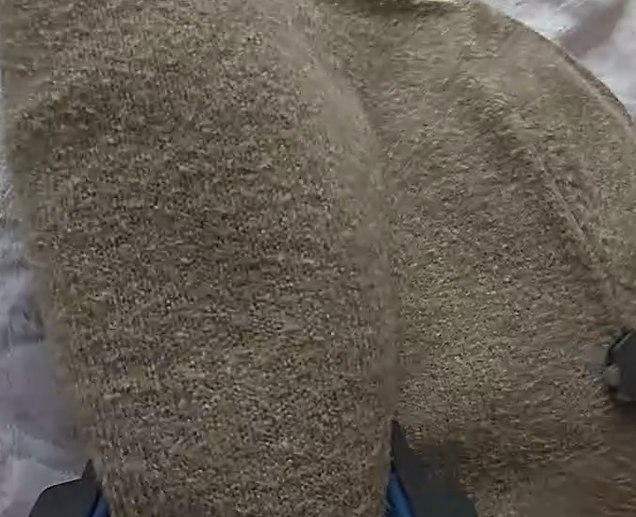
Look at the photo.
(1) Please tell me the depth of the surface at (x=561, y=19) as seen from the camera.
Solution: 11.3in
(2) How much distance separates the camera from the fuzzy taupe knit sweater at (x=210, y=223)?
Solution: 3.5in
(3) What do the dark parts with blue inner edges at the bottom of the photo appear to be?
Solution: They appear to be the fingers of a gripper.
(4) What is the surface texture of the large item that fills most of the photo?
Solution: It has a fuzzy, speckled, knitted texture.
(5) So how far away from us is the surface at (x=175, y=287) in this picture?
Solution: 3.5in
(6) what depth is the surface at (x=345, y=272) at
Solution: 3.8in
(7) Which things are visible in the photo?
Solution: The photo shows a brownish knitted garment, a pale surface beneath it, dark gripper fingers with blue inner edges, and a dark object at the right edge.
